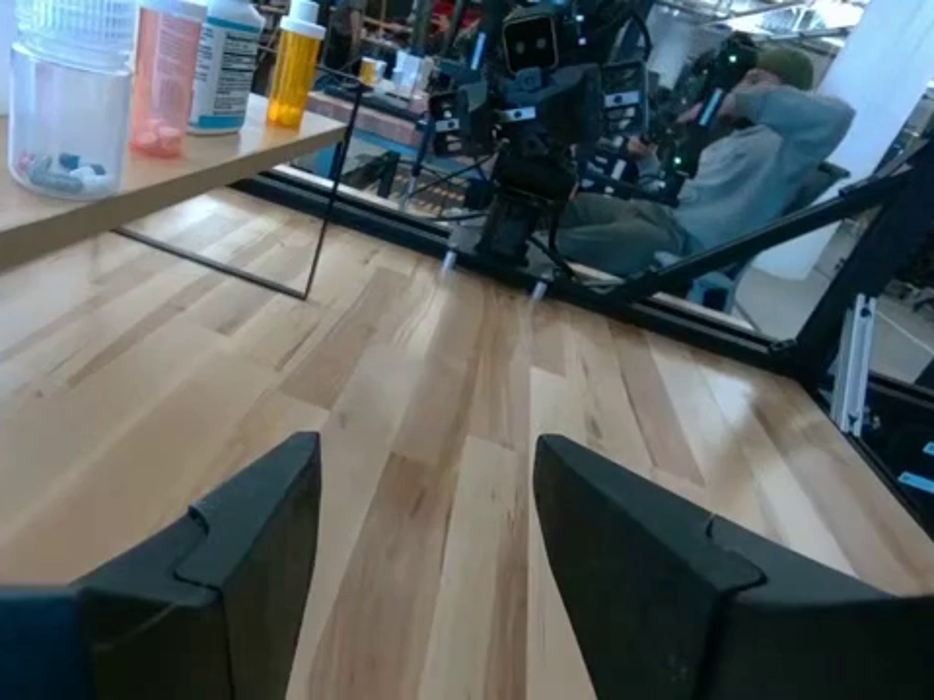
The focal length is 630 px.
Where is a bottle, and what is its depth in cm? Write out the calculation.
Pixel: (76, 32)
Edge pixels: (12, 94), (129, 101)
Apparent size = sqrt((129 - 12)^2 + (101 - 94)^2) = 117 px
Physical size ≈ 3.3 cm
Depth = focal length * physical size / apparent size = 630 * 3.3 / 117 = 17.8 cm
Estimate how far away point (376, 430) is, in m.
0.404
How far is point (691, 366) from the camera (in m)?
0.669
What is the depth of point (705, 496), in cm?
44.4
